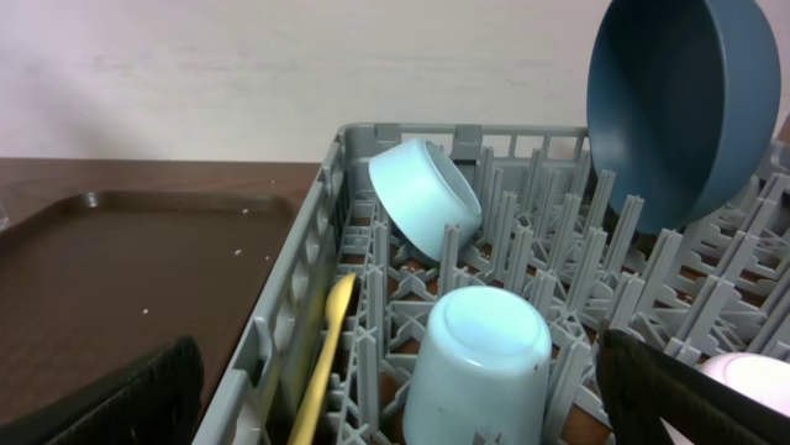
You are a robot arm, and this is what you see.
To grab the white bowl at (421, 186), do I steer left or right? Tell me briefly.
Right.
Does the end effector need a leftward or rightward shift to align with the brown tray at (136, 267)? Tell me briefly.
Should be left.
Work out how far left or right the cup at (475, 401) is from the claw. Tell me briefly.
Looks like 36 millimeters right.
What's the approach-axis offset to the brown tray at (136, 267) from the fingertips? Tell me briefly.
I'd say 258 millimeters.
